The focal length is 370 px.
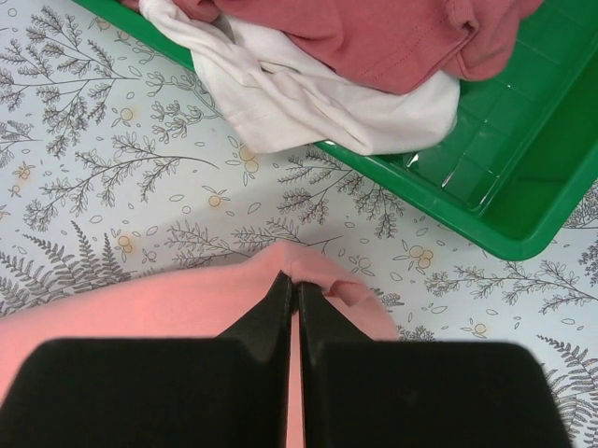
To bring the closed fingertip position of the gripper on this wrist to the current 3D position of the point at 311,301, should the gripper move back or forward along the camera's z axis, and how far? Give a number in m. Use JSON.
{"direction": "back", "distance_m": 0.045}

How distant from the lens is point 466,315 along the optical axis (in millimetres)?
257

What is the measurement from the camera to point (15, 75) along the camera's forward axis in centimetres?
26.8

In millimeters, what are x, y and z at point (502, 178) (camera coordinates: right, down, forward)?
(134, -33, 241)

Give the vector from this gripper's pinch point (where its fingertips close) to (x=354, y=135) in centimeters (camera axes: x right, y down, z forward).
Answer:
(2.9, -6.5, 3.2)

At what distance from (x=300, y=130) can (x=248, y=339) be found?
128mm

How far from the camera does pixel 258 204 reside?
26.2 centimetres

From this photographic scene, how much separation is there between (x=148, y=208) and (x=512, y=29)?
25.2 centimetres

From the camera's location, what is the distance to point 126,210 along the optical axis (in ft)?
0.894

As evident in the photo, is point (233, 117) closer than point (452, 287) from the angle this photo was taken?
Yes

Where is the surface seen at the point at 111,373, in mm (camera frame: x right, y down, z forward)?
(-16, 13, 32)

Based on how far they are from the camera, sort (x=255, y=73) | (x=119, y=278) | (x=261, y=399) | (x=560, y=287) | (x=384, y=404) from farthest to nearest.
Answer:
(x=119, y=278)
(x=560, y=287)
(x=255, y=73)
(x=261, y=399)
(x=384, y=404)

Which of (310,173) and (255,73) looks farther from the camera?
(310,173)

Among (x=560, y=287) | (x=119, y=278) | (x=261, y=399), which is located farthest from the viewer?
(x=119, y=278)

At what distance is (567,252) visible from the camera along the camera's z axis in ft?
0.805

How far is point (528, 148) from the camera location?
23.5cm

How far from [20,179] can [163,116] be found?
0.126 metres

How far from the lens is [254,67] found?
0.589 ft

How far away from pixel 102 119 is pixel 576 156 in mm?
301

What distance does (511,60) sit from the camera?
232mm

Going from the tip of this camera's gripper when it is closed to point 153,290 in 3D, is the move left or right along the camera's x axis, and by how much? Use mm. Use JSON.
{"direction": "left", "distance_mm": 85}

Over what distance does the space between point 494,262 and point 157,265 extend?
0.796 feet

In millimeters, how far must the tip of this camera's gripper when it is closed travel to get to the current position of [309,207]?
115

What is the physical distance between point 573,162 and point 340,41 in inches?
5.42

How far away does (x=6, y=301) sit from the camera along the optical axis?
0.293m

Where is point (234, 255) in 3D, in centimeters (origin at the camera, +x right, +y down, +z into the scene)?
(-4.7, 2.0, 26.9)

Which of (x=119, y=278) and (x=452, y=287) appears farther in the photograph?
(x=119, y=278)
